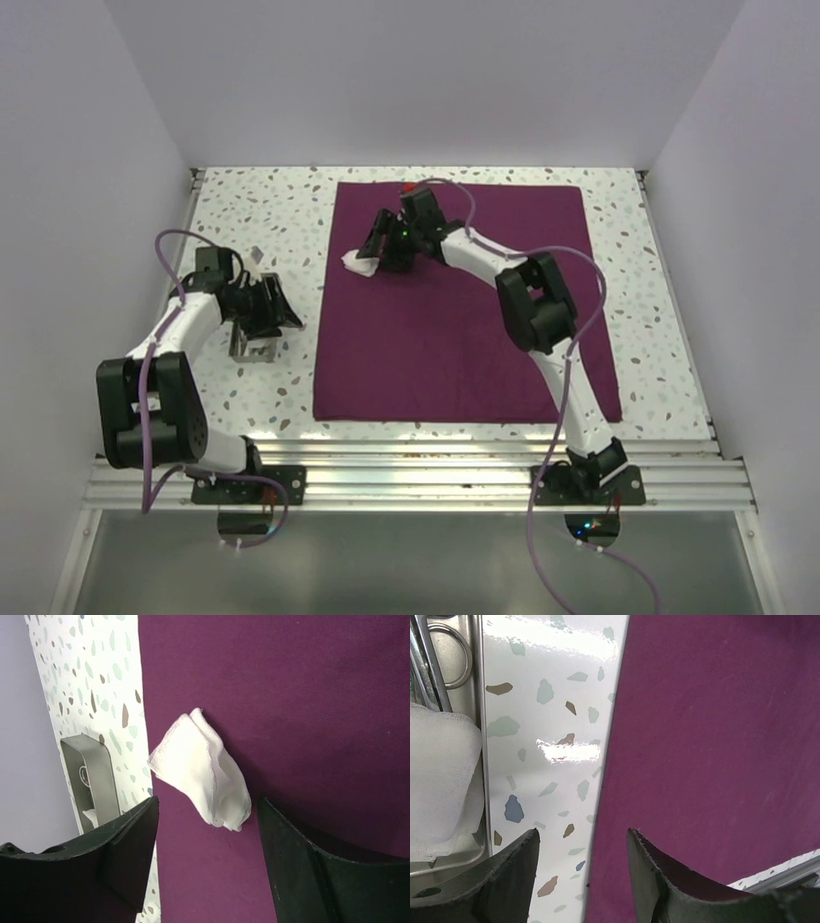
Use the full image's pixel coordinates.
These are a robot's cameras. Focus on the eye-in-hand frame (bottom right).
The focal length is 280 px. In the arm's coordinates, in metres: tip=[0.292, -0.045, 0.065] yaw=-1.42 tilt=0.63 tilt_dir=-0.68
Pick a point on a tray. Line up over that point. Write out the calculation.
Tray: at (480, 720)
Going straight down, the gripper lands at: (548, 791)
Offset right in the picture ≈ -0.036 m
Offset up in the picture ≈ 0.053 m
Picture right, in the arm's axes = (cos(yaw), sin(yaw)) = (cos(-1.42), sin(-1.42)) = (0.150, -0.989)
Picture up, in the arm's axes = (-sin(yaw), cos(yaw)) = (0.989, 0.150)
Move = offset right × picture right + offset up × picture up = -0.036 × (0.150, -0.989) + 0.053 × (0.989, 0.150) = (0.047, 0.044) m
New position = tip + move = (0.292, -0.045) + (0.047, 0.044) = (0.339, -0.001) m
Length of the move = √(0.047² + 0.044²) = 0.064 m
Lined up already (within 0.02 m)? 0.064 ≥ 0.02, so no
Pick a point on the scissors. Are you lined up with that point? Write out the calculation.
Scissors: at (435, 657)
Going straight down, the gripper lands at: (548, 791)
Offset right in the picture ≈ -0.053 m
Offset up in the picture ≈ 0.085 m
Picture right, in the arm's axes = (cos(yaw), sin(yaw)) = (cos(-1.42), sin(-1.42)) = (0.150, -0.989)
Picture up, in the arm's axes = (-sin(yaw), cos(yaw)) = (0.989, 0.150)
Move = offset right × picture right + offset up × picture up = -0.053 × (0.150, -0.989) + 0.085 × (0.989, 0.150) = (0.076, 0.065) m
New position = tip + move = (0.292, -0.045) + (0.076, 0.065) = (0.368, 0.020) m
Length of the move = √(0.076² + 0.065²) = 0.100 m
Lined up (within 0.02 m)? 0.100 ≥ 0.02, so no
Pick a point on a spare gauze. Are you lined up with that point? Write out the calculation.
Spare gauze: at (418, 784)
Going straight down, the gripper lands at: (548, 791)
Offset right in the picture ≈ -0.071 m
Offset up in the picture ≈ 0.030 m
Picture right, in the arm's axes = (cos(yaw), sin(yaw)) = (cos(-1.42), sin(-1.42)) = (0.150, -0.989)
Picture up, in the arm's axes = (-sin(yaw), cos(yaw)) = (0.989, 0.150)
Move = offset right × picture right + offset up × picture up = -0.071 × (0.150, -0.989) + 0.030 × (0.989, 0.150) = (0.019, 0.075) m
New position = tip + move = (0.292, -0.045) + (0.019, 0.075) = (0.311, 0.030) m
Length of the move = √(0.019² + 0.075²) = 0.077 m
Lined up (within 0.02 m)? 0.077 ≥ 0.02, so no
